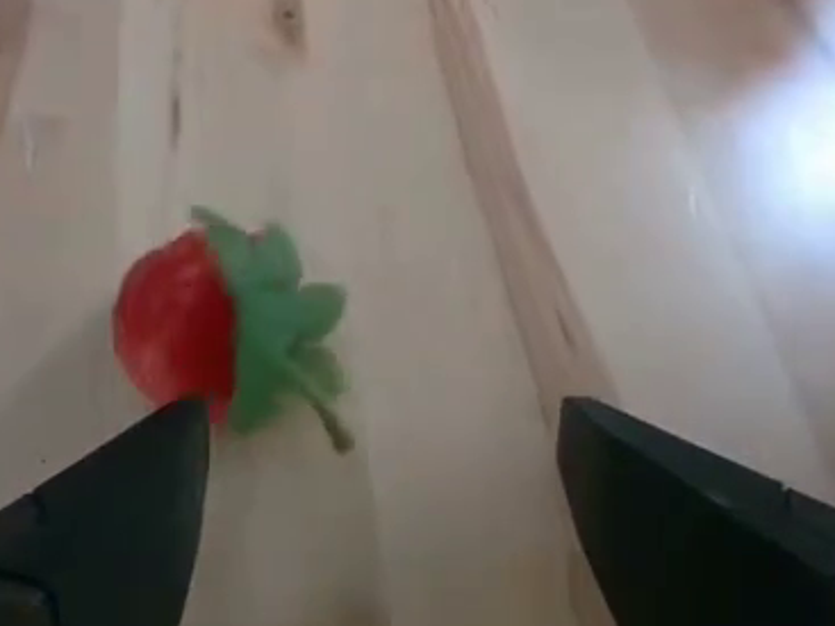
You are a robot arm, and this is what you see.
Tell me how much farther the gripper must advance to line up with the strawberry at pixel (217, 324). In centimetres, please. -> roughly 2.4 centimetres
From the jaws, how far left or right is the strawberry at pixel (217, 324), in centimetres? -> left 3.1 centimetres
